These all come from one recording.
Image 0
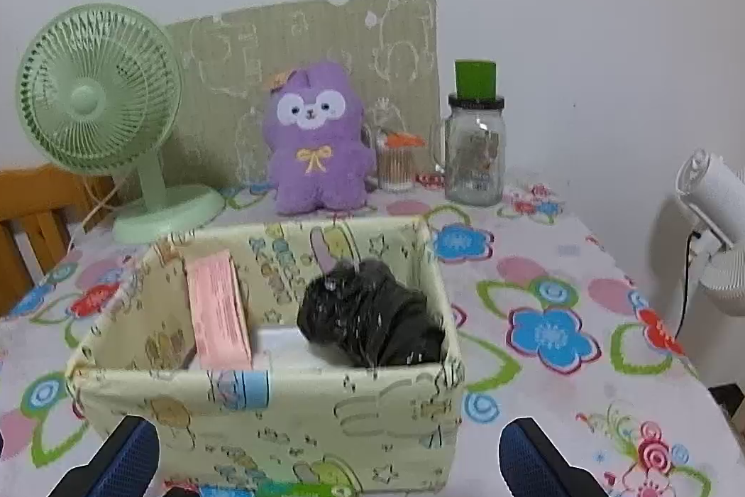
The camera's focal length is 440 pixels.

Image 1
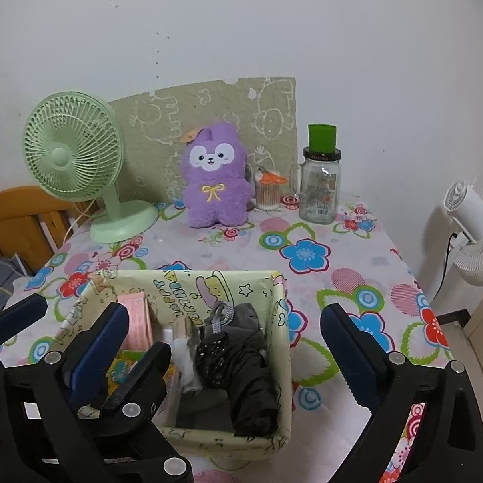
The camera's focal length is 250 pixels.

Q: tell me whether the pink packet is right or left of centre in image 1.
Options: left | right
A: left
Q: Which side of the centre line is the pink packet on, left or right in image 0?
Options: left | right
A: left
